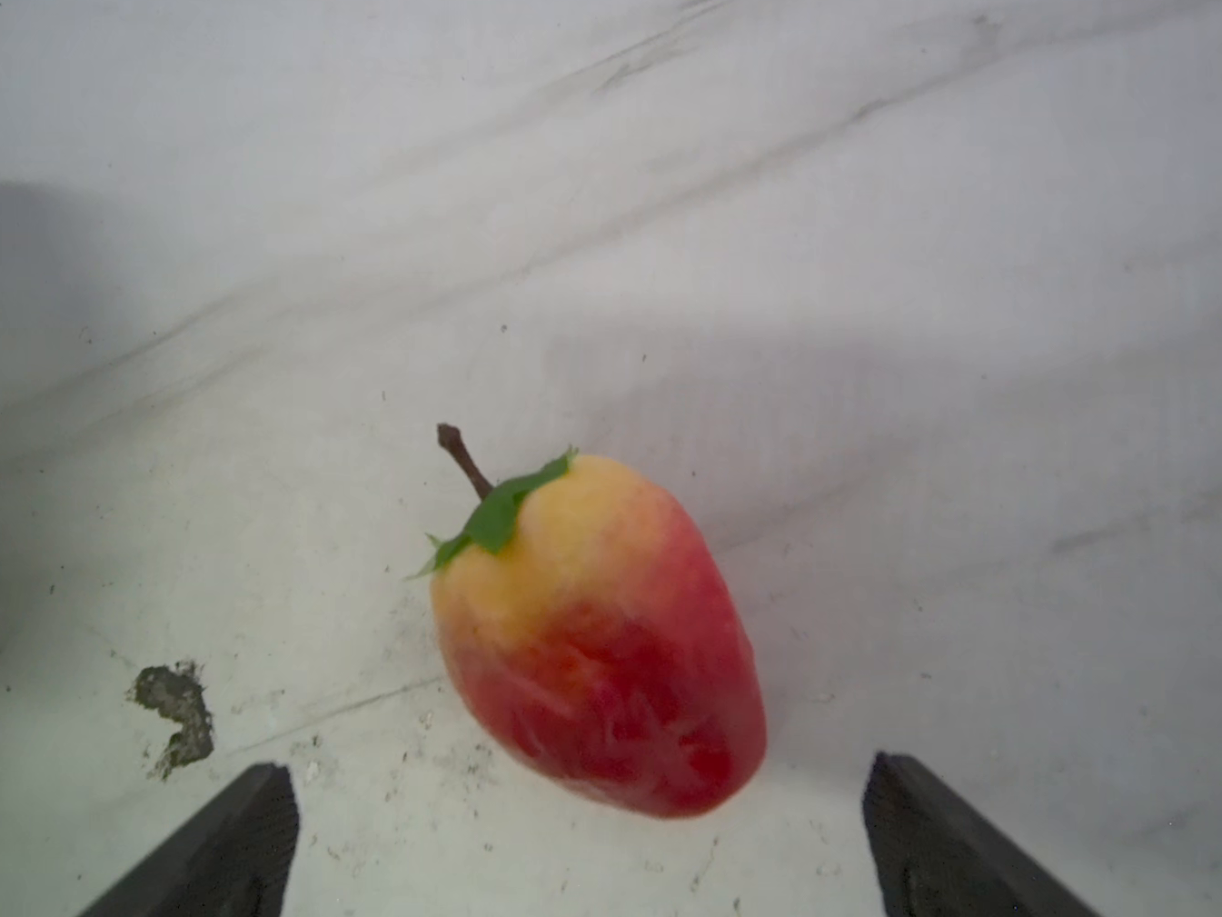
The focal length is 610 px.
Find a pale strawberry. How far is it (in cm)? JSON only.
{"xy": [600, 640], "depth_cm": 10.8}
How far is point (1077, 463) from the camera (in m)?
0.142
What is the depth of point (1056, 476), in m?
0.142
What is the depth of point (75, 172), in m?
0.234
